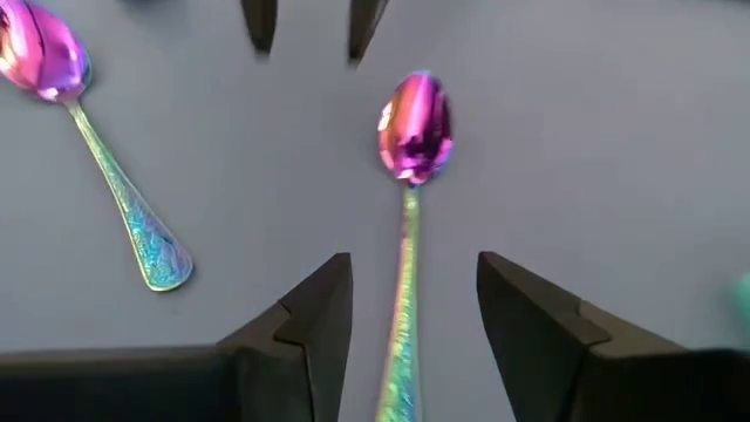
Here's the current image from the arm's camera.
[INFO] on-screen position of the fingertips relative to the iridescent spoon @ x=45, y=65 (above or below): below
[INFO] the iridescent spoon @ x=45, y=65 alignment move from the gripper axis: 19.3 cm left; 5.7 cm up
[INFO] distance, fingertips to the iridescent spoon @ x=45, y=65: 23.8 cm
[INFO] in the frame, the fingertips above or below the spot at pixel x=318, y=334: above
